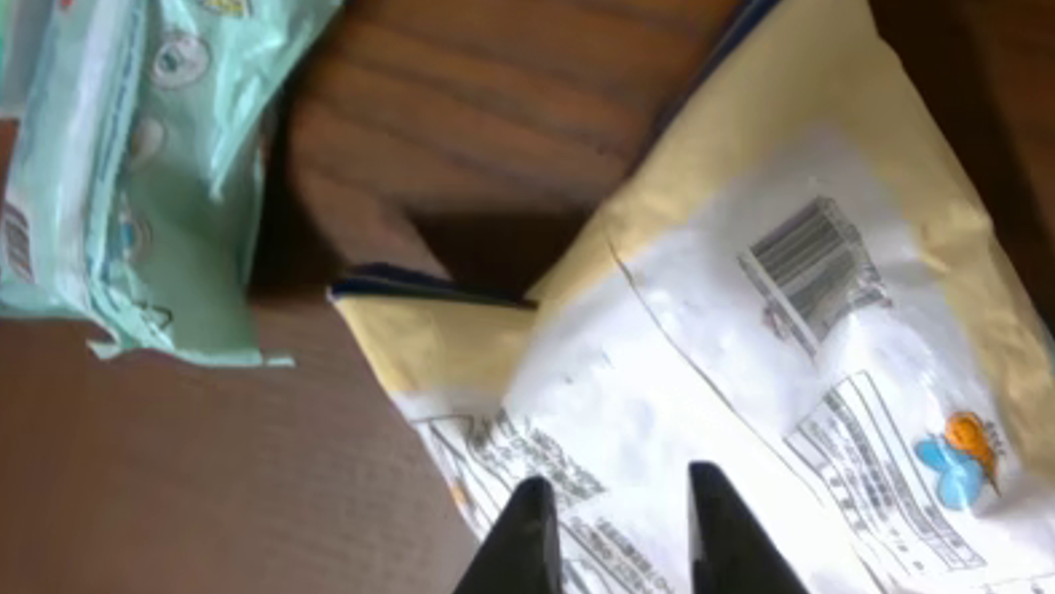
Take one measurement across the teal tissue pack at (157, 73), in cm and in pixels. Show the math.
True size ≈ 4.5 cm
Edge pixels: (43, 48), (270, 98)
Size in the image = √((270 − 43)² + (98 − 48)²) = 232 px
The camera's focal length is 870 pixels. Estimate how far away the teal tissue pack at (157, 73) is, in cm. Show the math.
Depth = focal length × true size / size in the image = 870 × 4.5 / 232 = 16.9 cm
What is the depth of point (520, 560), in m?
0.071
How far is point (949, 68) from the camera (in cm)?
17.5
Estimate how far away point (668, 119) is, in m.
0.178
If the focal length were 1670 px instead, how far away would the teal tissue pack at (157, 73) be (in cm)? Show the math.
Depth = focal length × true size / size in the image = 1670 × 4.5 / 232 = 32.4 cm
